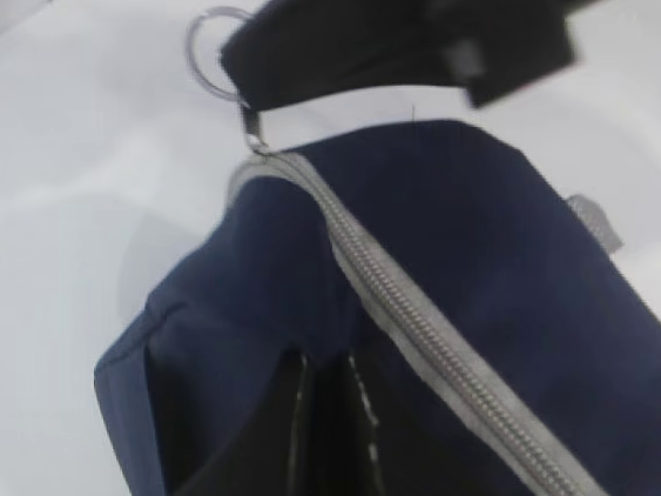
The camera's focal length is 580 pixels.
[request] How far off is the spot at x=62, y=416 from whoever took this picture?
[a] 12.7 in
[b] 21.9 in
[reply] a
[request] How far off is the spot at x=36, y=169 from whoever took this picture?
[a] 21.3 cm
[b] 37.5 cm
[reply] b
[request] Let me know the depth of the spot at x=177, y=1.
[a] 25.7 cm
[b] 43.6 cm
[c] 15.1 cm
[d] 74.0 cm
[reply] b
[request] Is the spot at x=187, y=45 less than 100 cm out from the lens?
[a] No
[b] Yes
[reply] b
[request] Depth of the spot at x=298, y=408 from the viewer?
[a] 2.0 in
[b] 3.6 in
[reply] b
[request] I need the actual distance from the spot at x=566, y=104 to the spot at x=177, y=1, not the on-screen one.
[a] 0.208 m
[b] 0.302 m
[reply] b
